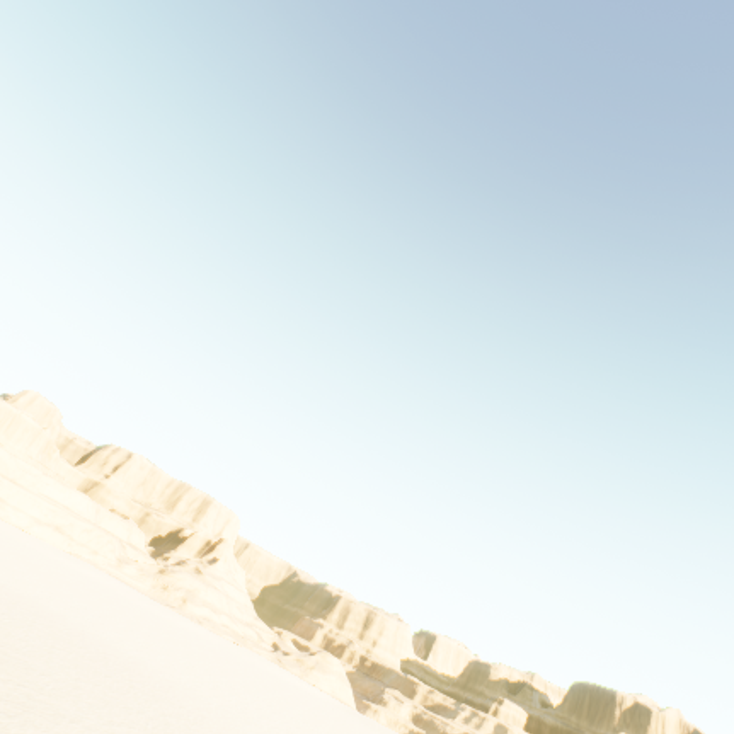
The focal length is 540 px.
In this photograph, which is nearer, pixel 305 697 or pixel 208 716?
pixel 208 716

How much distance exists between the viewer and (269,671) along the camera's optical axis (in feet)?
253

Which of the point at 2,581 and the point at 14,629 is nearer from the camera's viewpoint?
the point at 14,629

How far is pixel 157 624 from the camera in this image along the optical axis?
5873 centimetres

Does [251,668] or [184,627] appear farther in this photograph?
[184,627]

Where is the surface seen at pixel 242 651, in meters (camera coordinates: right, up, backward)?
(-16.59, -38.28, -81.83)

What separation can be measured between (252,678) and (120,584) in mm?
29814

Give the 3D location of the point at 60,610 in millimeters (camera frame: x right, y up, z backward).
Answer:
(-17073, -13331, -33912)

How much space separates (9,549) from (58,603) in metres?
20.7

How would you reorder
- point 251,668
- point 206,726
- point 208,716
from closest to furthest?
point 206,726
point 208,716
point 251,668

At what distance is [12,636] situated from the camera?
22013mm

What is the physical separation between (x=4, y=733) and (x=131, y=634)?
30209 mm

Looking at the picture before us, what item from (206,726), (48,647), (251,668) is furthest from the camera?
(251,668)

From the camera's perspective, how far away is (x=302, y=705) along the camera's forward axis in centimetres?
5638

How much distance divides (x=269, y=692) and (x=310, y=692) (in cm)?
3095

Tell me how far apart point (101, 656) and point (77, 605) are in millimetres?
15052

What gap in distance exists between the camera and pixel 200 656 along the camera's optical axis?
50.3 m

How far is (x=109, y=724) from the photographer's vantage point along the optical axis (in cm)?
1782

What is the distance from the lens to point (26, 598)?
104ft

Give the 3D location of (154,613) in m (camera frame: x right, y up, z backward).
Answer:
(-24.34, -27.95, -69.29)

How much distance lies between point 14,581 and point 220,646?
45.5 meters

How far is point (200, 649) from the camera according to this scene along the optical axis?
5646 cm

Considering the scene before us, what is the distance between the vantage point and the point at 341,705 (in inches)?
3253
